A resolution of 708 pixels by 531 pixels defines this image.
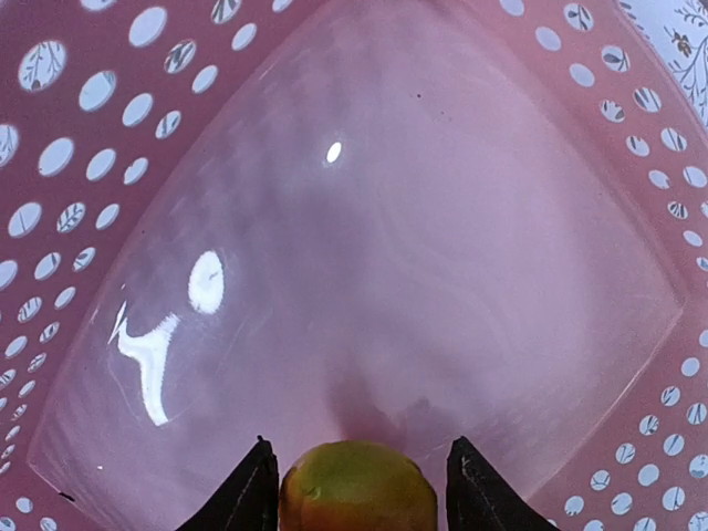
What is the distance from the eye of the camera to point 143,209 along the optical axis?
10.2cm

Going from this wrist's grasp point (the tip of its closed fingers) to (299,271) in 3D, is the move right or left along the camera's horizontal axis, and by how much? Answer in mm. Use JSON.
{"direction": "left", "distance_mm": 18}

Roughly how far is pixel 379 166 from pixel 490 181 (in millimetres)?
36

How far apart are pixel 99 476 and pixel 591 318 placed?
0.21 meters

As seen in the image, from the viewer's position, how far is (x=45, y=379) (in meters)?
0.10

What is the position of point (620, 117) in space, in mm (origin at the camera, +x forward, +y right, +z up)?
(89, 80, 44)

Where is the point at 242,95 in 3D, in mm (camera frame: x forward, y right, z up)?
(103, -34, 51)

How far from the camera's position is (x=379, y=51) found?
0.10 m

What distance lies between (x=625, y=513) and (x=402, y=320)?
0.12 metres

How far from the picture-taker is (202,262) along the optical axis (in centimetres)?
11.1

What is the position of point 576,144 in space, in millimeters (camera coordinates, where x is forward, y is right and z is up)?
(113, 78, 42)

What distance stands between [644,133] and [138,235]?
0.16 m

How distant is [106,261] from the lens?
0.10 m

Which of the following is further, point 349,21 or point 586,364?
point 586,364

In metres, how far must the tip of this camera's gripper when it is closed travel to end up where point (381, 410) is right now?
0.03

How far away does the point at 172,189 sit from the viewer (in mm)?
106

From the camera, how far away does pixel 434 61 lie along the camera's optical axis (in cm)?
10.6

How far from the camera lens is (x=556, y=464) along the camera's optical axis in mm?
133

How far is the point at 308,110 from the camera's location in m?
0.11

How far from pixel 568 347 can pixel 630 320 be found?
0.108ft

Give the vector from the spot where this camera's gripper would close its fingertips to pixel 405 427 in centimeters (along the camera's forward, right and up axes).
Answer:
(3.1, 1.6, -0.6)

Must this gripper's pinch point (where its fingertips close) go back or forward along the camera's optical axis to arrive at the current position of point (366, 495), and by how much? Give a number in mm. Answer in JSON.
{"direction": "back", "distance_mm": 18}

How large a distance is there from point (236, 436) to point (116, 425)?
0.05 metres
